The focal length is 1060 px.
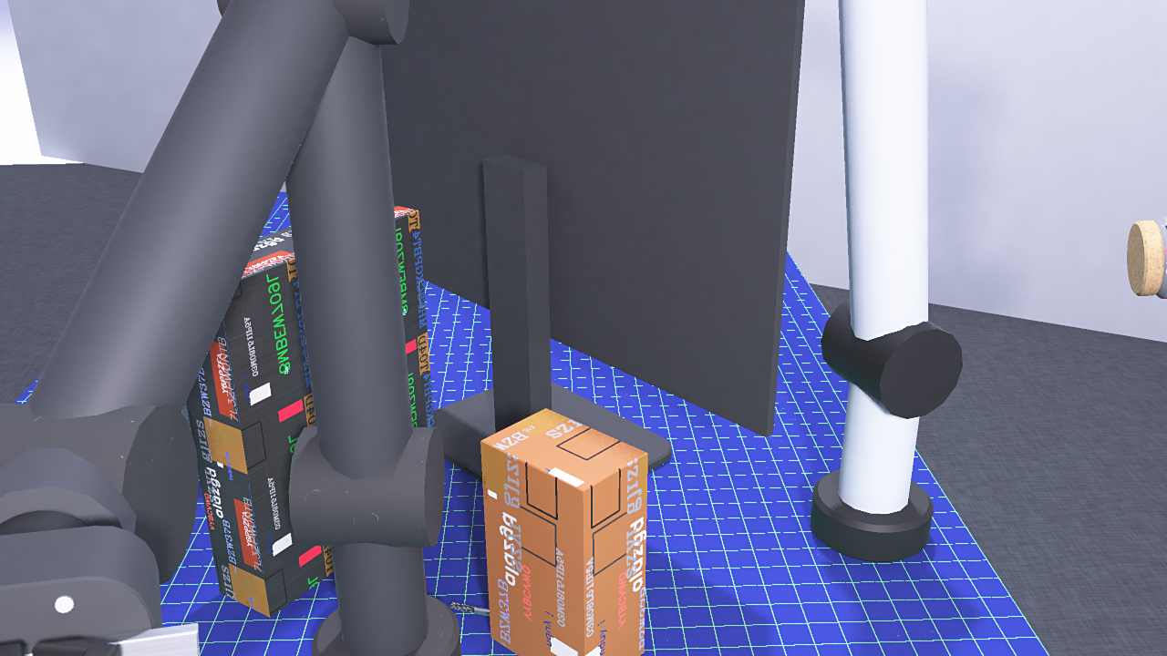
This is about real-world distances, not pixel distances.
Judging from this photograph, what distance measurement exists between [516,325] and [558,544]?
30.3 centimetres

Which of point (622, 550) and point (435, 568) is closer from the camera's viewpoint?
point (622, 550)

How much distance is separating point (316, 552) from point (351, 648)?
13.4 cm

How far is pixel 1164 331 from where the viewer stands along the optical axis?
321.8cm

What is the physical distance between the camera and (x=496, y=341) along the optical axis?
0.97 m

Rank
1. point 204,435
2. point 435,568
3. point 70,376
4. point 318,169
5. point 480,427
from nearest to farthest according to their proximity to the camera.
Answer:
point 70,376 → point 318,169 → point 204,435 → point 435,568 → point 480,427

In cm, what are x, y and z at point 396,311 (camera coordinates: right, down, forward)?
(-10.8, -1.0, 61.1)

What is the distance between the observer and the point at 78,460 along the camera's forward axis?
0.40 metres

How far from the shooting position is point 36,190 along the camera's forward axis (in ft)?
15.86

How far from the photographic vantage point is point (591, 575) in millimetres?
671

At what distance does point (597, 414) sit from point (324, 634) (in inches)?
15.95

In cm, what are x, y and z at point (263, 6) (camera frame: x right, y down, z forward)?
(-15.0, -15.1, 49.8)

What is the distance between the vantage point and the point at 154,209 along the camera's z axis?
45.8 cm

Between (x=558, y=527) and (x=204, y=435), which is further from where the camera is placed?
(x=204, y=435)

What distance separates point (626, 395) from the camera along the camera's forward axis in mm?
1109

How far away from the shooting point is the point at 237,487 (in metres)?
0.75

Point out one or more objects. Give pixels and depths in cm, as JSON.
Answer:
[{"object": "monitor", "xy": [603, 196], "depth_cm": 84.5}, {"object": "bolt", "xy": [469, 609], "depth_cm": 78.5}]

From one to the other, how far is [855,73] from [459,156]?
40.4 cm
